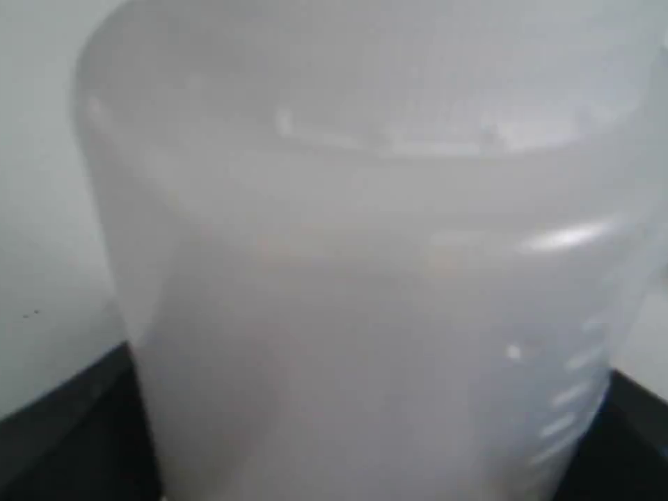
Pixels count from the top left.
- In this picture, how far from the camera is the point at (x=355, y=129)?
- 28.9 cm
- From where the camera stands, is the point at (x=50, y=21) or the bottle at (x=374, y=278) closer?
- The bottle at (x=374, y=278)
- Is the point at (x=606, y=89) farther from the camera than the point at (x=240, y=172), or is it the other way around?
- The point at (x=606, y=89)
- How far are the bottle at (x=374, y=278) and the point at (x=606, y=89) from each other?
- 18.1 cm
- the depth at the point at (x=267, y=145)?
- 27.5 cm
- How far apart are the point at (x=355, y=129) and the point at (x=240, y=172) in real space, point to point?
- 6.1 cm
